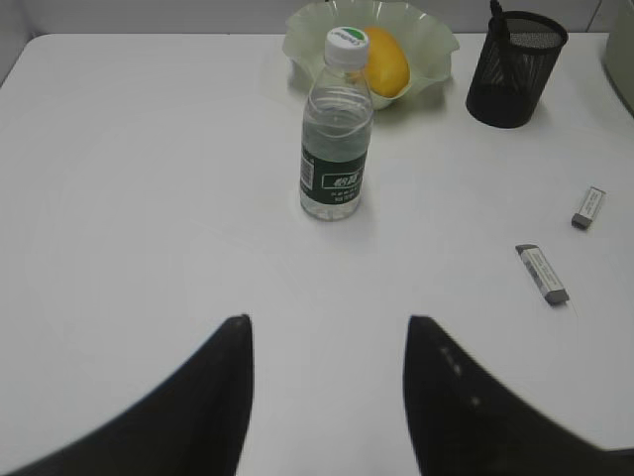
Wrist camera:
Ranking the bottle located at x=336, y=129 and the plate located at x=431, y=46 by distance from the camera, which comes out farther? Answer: The plate
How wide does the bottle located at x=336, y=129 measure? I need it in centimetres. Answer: 5.4 cm
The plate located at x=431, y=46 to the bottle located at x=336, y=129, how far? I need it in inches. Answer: 11.7 in
